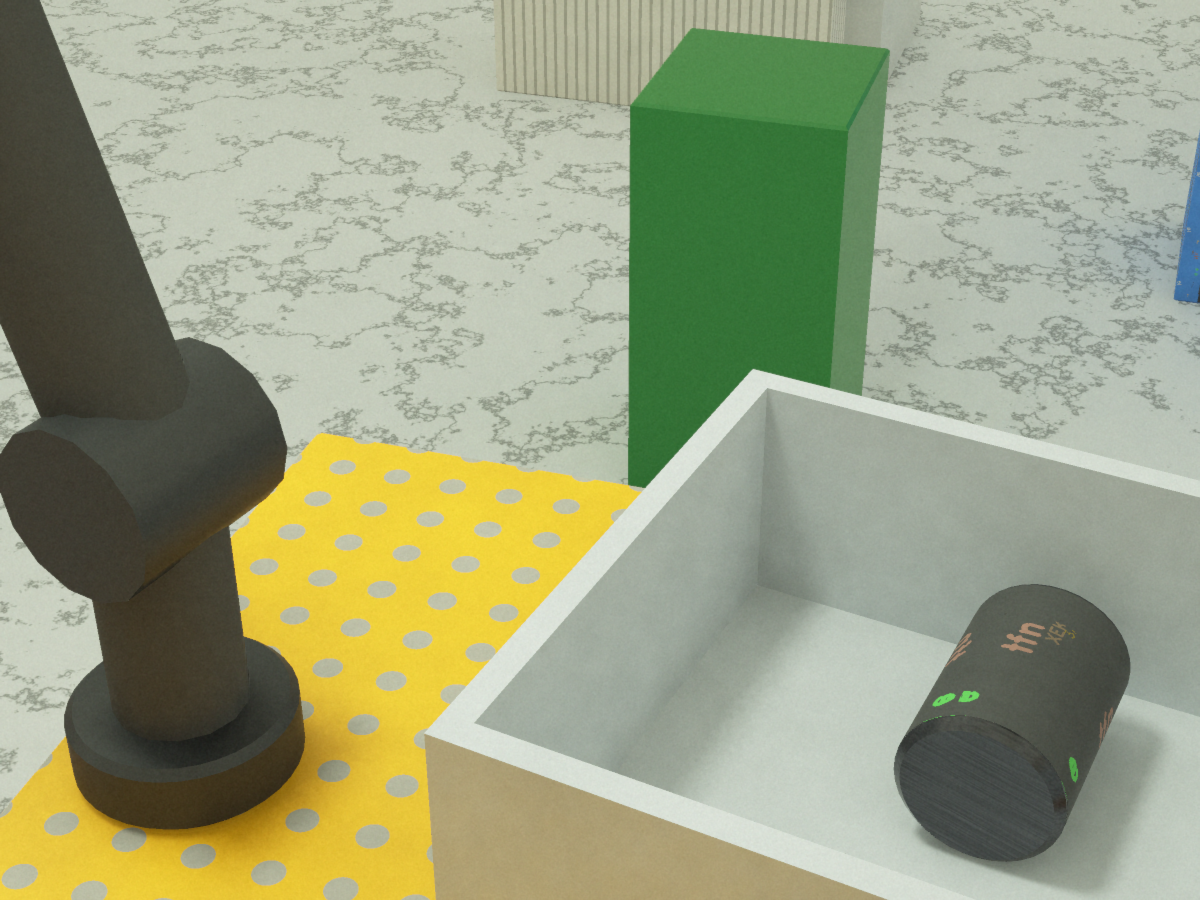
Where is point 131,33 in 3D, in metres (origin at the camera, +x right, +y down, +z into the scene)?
(-1.006, -0.895, 4.062)

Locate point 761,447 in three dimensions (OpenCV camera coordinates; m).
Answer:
(0.078, -0.001, 0.918)

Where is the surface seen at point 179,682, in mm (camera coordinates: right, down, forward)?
(-179, 99, 803)

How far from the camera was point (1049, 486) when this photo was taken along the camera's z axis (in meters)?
0.856

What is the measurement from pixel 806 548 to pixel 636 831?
30.0 cm

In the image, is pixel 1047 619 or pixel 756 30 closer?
pixel 1047 619

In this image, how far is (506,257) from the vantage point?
3156 millimetres

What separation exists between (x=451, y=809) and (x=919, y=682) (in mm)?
284

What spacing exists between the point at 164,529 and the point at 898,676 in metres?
0.362

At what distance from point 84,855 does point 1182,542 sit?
0.498 m

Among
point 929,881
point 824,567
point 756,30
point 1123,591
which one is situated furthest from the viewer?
point 756,30

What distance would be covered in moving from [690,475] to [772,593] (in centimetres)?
14.4

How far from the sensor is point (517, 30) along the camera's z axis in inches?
145.37

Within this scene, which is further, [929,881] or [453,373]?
[453,373]

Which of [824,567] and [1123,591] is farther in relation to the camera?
[824,567]

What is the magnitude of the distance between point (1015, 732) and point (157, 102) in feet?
10.661

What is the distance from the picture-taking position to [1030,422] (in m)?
2.708

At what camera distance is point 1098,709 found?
0.802 metres

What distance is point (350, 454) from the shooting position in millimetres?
1078

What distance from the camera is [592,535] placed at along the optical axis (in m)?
1.009

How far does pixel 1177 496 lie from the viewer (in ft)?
2.717

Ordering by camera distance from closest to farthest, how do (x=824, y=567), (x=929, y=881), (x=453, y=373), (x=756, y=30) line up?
1. (x=929, y=881)
2. (x=824, y=567)
3. (x=453, y=373)
4. (x=756, y=30)

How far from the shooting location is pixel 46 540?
765mm
